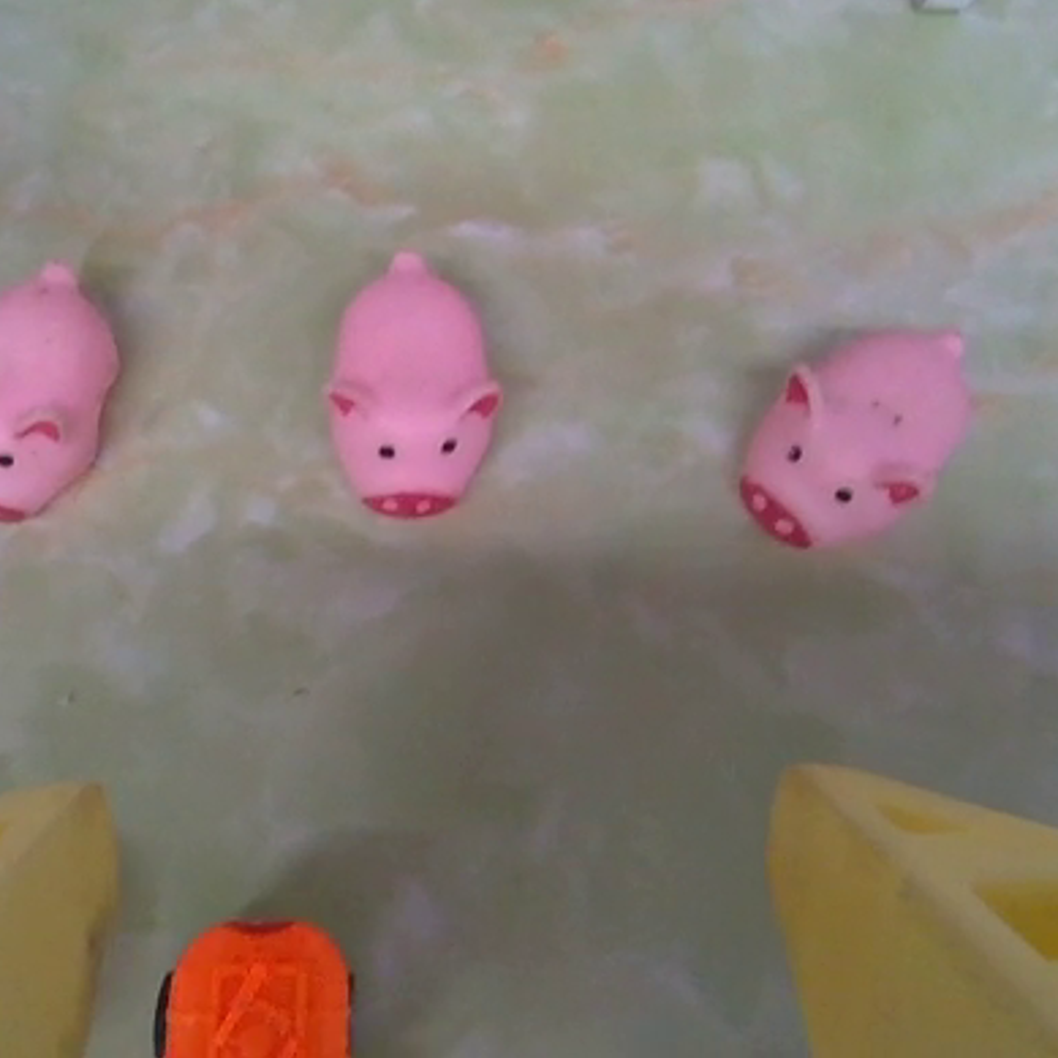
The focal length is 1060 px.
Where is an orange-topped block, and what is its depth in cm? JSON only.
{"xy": [254, 996], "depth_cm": 14.3}
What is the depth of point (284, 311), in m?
0.232
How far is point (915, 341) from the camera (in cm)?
20.3
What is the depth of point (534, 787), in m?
0.190
